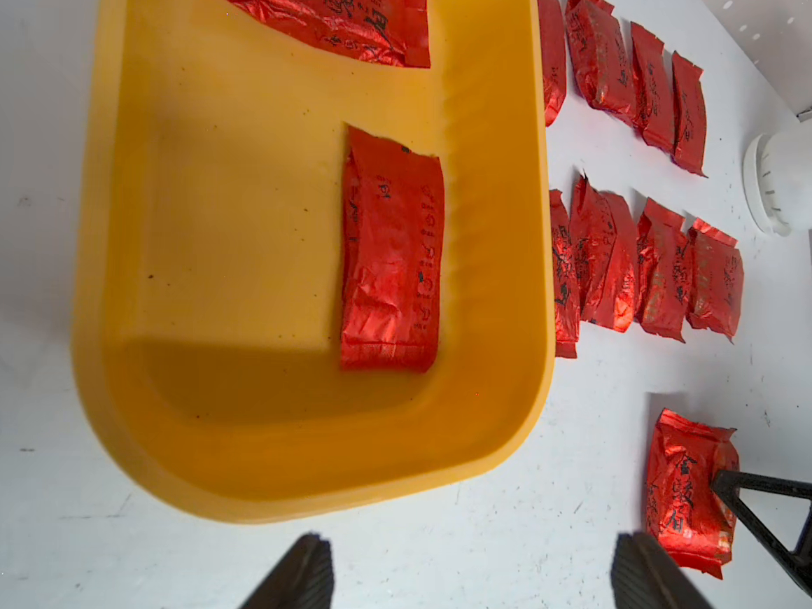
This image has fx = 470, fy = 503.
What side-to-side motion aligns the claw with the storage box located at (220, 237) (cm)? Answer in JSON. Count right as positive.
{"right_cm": -10.0}

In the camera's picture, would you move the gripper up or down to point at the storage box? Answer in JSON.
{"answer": "up"}

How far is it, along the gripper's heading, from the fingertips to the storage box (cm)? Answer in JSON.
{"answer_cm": 11.0}

